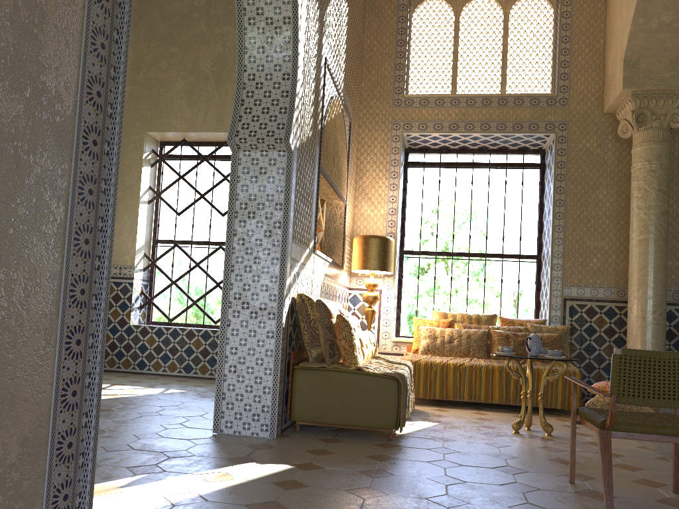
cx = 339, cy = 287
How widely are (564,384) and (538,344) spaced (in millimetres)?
2141

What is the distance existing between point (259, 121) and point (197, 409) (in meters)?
3.91

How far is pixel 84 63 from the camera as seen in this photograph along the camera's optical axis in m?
2.68

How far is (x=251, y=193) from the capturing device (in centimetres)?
644

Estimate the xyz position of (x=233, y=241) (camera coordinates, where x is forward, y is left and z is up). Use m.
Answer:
(6.44, 1.16, 0.50)

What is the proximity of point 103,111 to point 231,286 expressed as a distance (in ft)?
12.0

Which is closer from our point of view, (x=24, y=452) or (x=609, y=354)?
(x=24, y=452)

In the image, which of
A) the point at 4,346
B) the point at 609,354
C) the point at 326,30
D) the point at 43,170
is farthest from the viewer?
the point at 609,354

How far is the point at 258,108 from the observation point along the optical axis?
21.1 feet

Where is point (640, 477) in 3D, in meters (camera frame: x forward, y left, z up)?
(5.45, -2.79, -1.77)

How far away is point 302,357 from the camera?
7099mm

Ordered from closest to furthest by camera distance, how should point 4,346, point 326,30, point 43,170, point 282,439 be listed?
point 4,346, point 43,170, point 282,439, point 326,30

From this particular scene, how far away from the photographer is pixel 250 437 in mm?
6233

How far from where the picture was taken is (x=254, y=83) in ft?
21.3

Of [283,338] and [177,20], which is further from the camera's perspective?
[177,20]

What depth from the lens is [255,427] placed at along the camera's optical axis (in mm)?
6255

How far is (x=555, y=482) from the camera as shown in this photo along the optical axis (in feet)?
16.6

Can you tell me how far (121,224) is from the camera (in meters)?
12.1

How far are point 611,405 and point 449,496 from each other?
1390 millimetres

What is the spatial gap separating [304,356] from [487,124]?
250 inches

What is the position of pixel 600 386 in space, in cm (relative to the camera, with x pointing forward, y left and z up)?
(840, -373, -142)

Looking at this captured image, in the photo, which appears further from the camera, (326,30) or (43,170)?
(326,30)

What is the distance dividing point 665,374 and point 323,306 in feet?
11.8
